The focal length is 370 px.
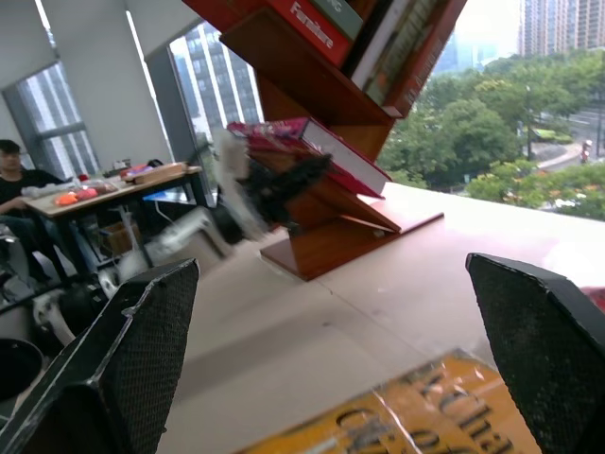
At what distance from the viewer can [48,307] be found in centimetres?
34.3

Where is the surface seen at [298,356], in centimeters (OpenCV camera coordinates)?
(-0.1, 13.0, 37.4)

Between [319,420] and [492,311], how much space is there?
218mm

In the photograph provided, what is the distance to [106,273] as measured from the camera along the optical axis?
38.0cm

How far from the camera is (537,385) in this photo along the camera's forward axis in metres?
0.07

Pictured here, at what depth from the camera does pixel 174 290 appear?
0.276 ft

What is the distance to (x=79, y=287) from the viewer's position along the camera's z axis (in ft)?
1.20

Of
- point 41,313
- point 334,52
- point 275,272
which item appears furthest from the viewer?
point 275,272

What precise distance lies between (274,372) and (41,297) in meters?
0.24

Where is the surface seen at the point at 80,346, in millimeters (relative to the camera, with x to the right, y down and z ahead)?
(-37, 20, 62)

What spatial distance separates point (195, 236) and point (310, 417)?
190mm

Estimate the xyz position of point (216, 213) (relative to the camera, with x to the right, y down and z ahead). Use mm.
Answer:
(-81, -13, 368)

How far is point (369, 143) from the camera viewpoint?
0.56 m

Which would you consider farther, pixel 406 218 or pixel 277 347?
pixel 406 218

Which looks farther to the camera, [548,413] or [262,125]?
[262,125]

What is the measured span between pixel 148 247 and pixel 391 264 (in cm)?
31.3

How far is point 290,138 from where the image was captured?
423mm

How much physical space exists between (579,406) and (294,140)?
387 millimetres

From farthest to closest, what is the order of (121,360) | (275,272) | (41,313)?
(275,272) > (41,313) > (121,360)

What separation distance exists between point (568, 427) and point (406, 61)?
0.53 meters

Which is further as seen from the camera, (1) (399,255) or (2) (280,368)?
(1) (399,255)

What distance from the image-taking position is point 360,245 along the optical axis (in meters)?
0.58

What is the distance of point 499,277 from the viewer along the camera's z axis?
0.08 metres
